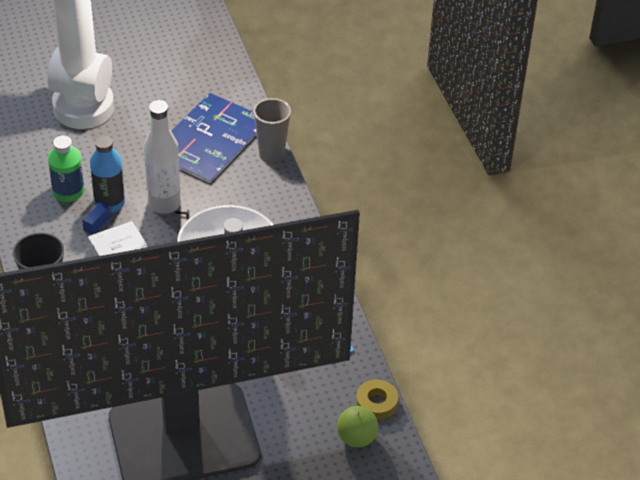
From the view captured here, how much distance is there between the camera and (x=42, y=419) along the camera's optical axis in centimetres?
238.9

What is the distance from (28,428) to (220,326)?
4.646ft

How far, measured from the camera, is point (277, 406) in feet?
8.43

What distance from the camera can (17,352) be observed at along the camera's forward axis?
226.5cm

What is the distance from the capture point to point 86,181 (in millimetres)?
2911

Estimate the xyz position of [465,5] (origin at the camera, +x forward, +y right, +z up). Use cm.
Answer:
(413.2, 37.8, 60.9)

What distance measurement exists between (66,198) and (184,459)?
0.62 m

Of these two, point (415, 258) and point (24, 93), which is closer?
point (24, 93)

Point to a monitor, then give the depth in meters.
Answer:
(178, 338), 2.339 meters

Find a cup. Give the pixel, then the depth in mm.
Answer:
(271,128), 2882 mm

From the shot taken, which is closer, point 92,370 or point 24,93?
point 92,370

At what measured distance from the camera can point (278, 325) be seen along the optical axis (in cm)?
238.0

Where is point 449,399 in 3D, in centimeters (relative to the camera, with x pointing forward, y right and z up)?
(372.0, 30.3, -37.3)

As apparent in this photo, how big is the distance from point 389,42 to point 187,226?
6.411ft

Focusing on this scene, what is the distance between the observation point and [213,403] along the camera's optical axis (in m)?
2.56

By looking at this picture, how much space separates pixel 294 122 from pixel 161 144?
1.63m

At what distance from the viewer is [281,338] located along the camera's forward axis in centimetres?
240.4

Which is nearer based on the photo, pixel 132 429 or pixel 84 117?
pixel 132 429

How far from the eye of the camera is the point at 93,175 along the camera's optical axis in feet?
9.20
